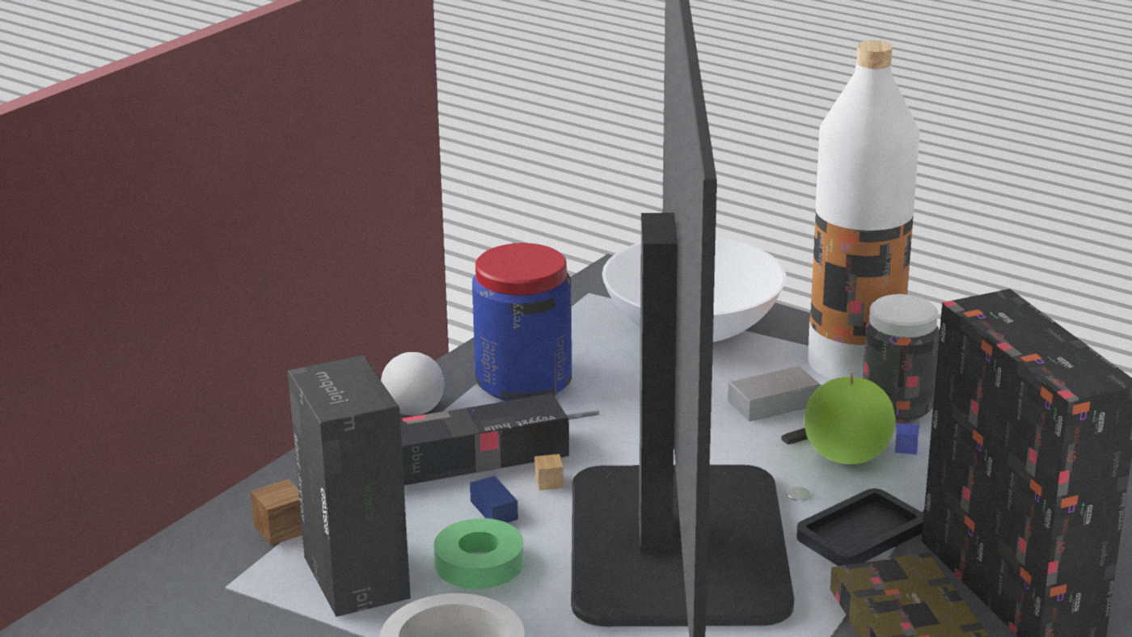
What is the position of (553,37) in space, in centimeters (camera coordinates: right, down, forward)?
(-3.2, -71.9, 498.5)

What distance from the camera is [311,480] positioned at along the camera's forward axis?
4.814 ft

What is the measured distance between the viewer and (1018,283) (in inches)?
145.23

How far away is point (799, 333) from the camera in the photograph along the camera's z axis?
1.888 meters

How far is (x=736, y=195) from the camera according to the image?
407.5cm

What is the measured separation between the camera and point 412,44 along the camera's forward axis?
81.46 inches

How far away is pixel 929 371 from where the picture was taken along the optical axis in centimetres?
171.1

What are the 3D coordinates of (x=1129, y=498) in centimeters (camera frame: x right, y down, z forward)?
(46.8, 14.9, 161.8)

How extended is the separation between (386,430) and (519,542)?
172mm

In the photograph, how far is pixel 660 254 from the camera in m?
1.413

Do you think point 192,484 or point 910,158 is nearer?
point 910,158

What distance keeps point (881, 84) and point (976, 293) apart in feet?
6.666

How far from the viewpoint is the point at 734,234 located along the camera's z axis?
3.899 m

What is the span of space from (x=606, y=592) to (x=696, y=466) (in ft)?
1.040

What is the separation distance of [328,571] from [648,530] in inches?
9.84

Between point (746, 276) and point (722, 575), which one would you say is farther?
point (746, 276)

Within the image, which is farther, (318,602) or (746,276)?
(746,276)
